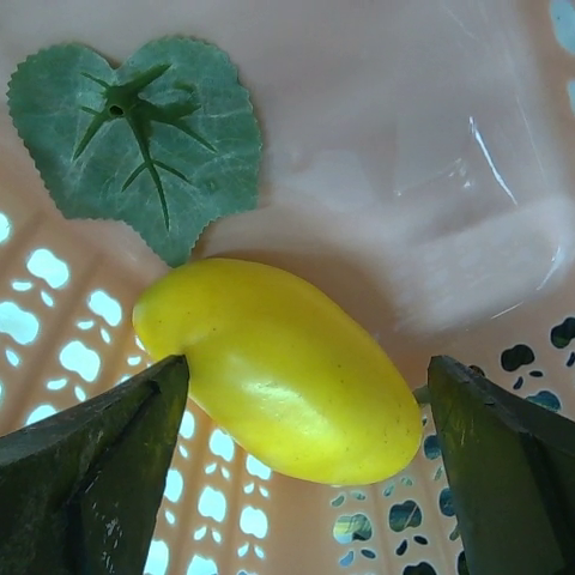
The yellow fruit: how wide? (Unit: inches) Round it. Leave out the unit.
2
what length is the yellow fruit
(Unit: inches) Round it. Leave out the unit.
4
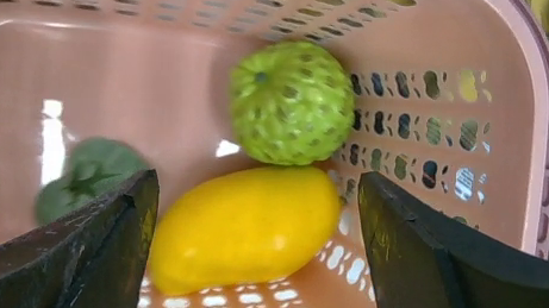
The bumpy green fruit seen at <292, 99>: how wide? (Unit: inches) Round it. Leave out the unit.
3
